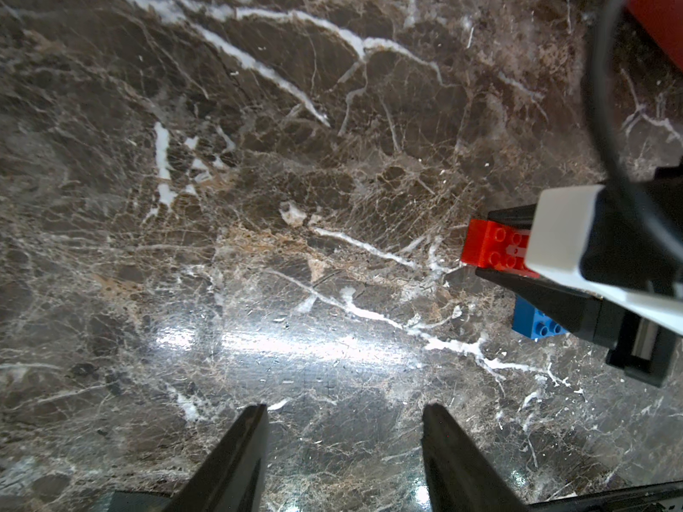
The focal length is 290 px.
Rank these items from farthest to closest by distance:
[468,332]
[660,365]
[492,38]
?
[468,332] → [492,38] → [660,365]

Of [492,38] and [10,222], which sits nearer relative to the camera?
[10,222]

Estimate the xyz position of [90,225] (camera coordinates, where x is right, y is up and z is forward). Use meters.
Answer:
(-0.127, 0.015, 0.146)

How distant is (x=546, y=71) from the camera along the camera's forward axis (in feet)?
0.72

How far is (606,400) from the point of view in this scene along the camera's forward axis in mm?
325

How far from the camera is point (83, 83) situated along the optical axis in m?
0.14

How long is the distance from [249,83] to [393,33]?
93 mm

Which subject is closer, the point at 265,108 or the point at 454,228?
the point at 265,108

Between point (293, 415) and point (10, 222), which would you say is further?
point (293, 415)

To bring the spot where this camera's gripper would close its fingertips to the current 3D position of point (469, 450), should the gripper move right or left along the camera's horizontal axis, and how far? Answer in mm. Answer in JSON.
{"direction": "right", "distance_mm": 31}

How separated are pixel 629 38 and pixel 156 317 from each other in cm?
40.8

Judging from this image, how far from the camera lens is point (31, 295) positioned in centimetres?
14.4

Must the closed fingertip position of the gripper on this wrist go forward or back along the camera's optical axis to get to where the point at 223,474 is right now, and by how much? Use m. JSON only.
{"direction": "back", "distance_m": 0.029}

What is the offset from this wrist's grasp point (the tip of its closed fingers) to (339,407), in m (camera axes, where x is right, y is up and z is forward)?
(-0.002, -0.055, 0.118)

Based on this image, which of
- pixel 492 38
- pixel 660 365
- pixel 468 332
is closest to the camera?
pixel 660 365

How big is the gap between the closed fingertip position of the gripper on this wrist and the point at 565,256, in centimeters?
10.0

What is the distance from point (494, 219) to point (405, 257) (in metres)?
0.07

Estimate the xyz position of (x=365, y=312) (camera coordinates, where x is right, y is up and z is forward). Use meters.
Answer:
(0.017, -0.038, 0.205)

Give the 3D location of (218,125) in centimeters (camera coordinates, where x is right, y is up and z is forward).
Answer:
(-6.6, 6.6, 15.6)

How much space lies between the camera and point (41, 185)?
5.42 inches

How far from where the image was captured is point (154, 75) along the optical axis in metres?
0.14

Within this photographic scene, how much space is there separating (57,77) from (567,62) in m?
0.33

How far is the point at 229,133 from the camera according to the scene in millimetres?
159

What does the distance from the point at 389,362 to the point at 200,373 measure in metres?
0.13

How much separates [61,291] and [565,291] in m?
0.27

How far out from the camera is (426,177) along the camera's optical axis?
0.661 ft

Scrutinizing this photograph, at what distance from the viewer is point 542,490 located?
31.8 cm
